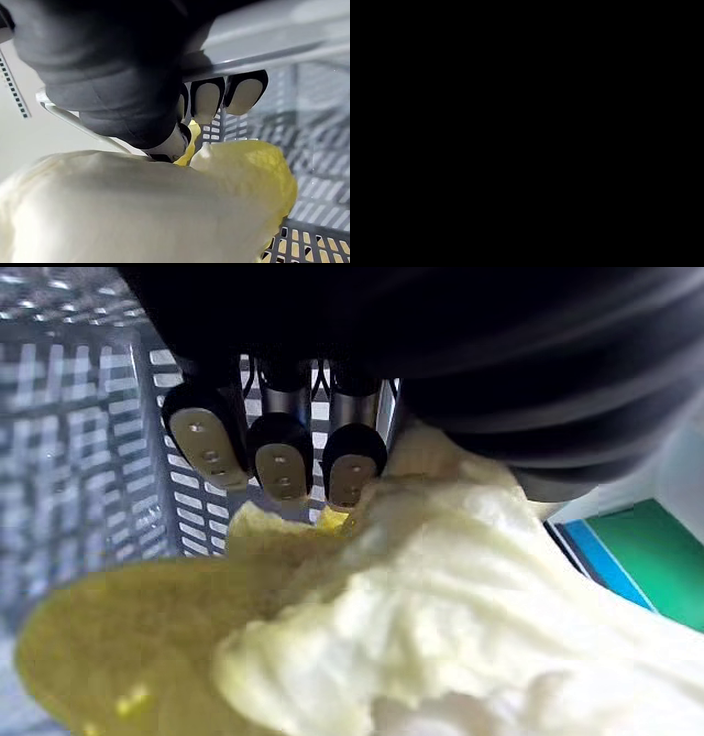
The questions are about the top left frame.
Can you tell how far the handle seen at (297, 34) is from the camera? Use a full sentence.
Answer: The camera is separated from the handle seen at (297, 34) by 5.7 cm.
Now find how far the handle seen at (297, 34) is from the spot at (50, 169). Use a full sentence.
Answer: The estimated distance from the handle seen at (297, 34) to the spot at (50, 169) is 10.7 cm.
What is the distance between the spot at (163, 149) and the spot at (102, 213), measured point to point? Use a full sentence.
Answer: Between the spot at (163, 149) and the spot at (102, 213), the distance is 4.1 cm.
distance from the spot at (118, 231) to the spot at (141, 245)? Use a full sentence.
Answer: The 3D distance between the spot at (118, 231) and the spot at (141, 245) comes to 1.1 cm.
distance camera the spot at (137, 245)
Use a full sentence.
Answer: The spot at (137, 245) is at a depth of 7.0 cm.
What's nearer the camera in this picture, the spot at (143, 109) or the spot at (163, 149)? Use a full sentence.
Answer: From the camera's viewpoint, the closer of the spot at (143, 109) and the spot at (163, 149) is the spot at (143, 109).
